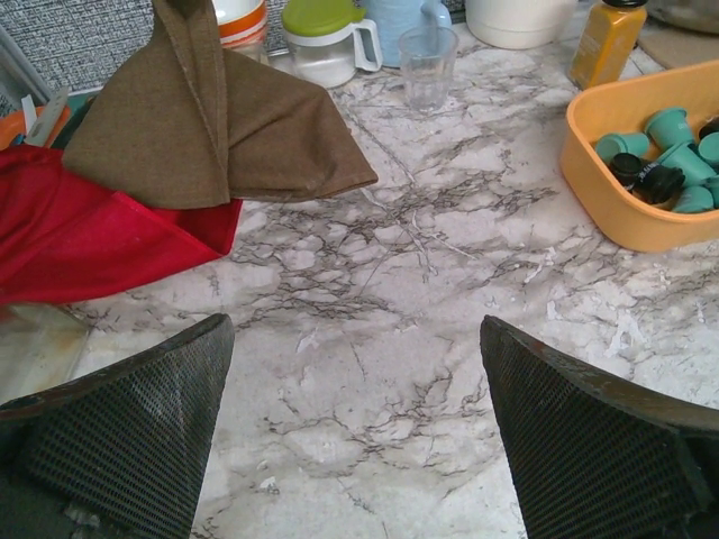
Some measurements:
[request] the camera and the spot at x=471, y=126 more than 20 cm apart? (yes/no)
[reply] Yes.
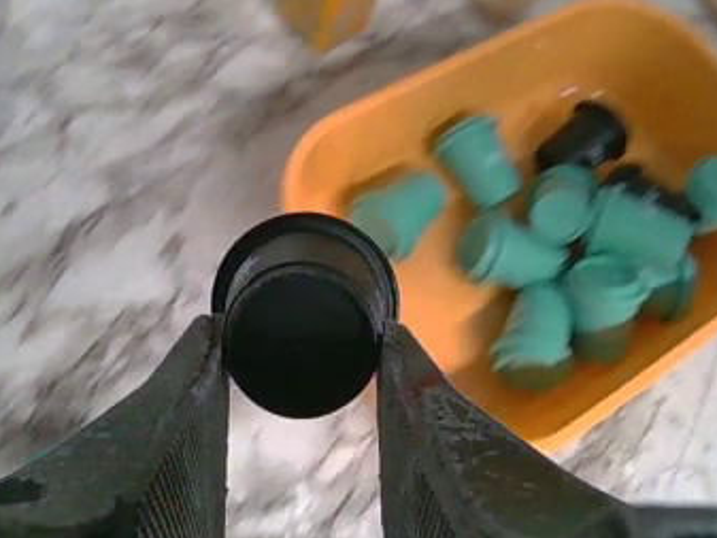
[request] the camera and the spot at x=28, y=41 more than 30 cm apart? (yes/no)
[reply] Yes.
